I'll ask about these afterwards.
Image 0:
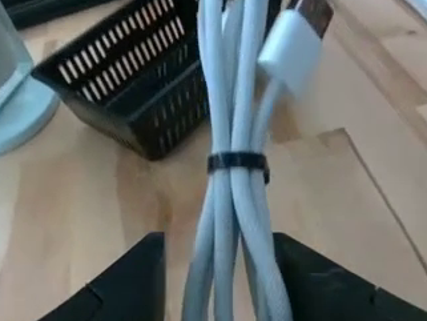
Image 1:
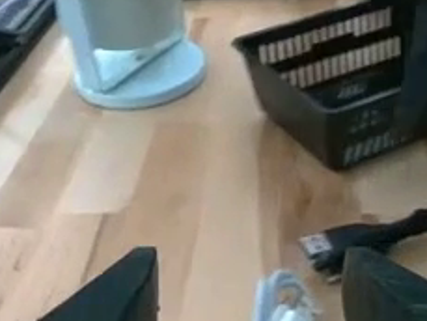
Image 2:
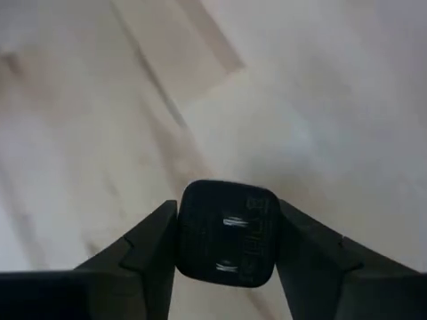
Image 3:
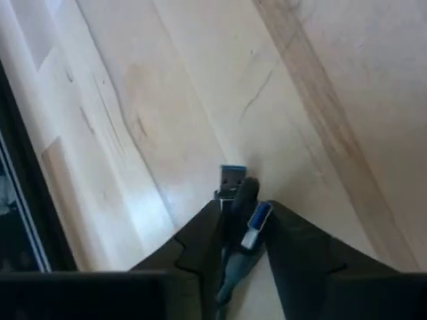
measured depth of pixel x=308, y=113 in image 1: 13.5 inches
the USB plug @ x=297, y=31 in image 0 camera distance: 4.3 inches
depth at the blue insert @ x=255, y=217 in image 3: 3.9 inches
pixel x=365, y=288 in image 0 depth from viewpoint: 3.0 inches
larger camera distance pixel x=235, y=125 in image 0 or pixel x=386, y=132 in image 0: pixel x=386, y=132 in image 0
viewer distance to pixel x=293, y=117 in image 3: 4.8 inches
